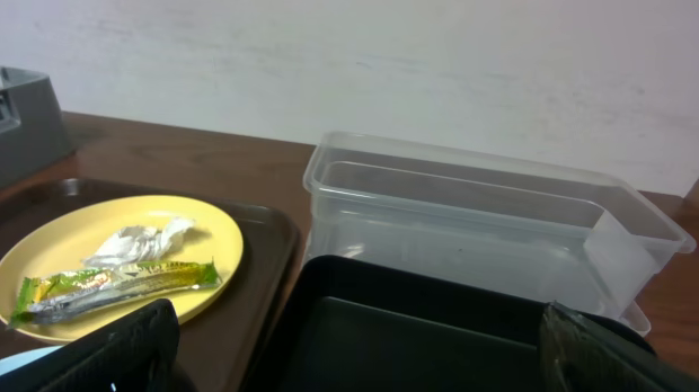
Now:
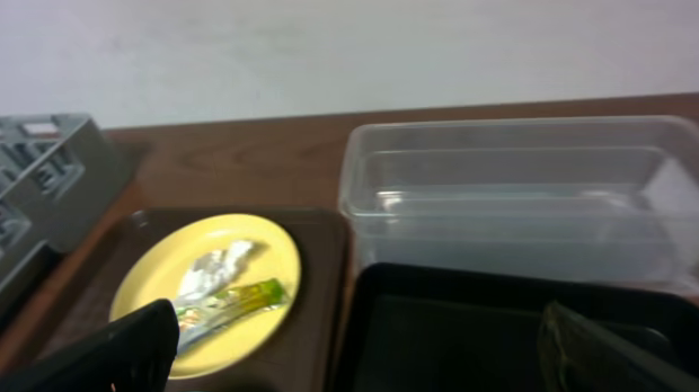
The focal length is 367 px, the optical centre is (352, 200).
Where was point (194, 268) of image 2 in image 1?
[121, 234]
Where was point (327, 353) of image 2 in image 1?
[254, 342]
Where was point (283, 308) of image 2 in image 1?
[213, 291]
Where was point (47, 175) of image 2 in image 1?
out of view
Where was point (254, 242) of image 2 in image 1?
[196, 226]
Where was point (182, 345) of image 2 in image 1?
[80, 306]
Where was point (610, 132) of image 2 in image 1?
[556, 180]
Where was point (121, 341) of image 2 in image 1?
on the gripper
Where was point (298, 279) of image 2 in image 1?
[236, 268]
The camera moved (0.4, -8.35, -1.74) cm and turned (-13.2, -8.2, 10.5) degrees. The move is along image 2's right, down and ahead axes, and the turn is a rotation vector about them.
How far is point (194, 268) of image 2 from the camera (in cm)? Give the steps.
Same point in image 1: (121, 234)
Lens distortion: small
Corrected for the turn = (121, 234) rotated by (13.2, 8.2, -10.5) degrees = (191, 184)
Parallax in y = 184 - 268 = -84 px
Pixels from centre = 184 - 200 = -16 px
Depth = (focal length * move down - pixels from centre * move ahead) / parallax = (367 * (-8.35) - (-16) * (-1.74)) / (-84) = (-3064.45 - 27.84) / (-84) = -3092.29 / (-84) = 36.8 cm
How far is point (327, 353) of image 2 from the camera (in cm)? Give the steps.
Same point in image 1: (254, 342)
Lens distortion: small
Corrected for the turn = (254, 342) rotated by (13.2, 8.2, -10.5) degrees = (330, 259)
Parallax in y = 259 - 353 = -94 px
Pixels from centre = 259 - 200 = 59 px
Depth = (focal length * move down - pixels from centre * move ahead) / parallax = (367 * (-8.35) - 59 * (-1.74)) / (-94) = (-3064.45 - (-102.66)) / (-94) = -2961.79 / (-94) = 31.5 cm
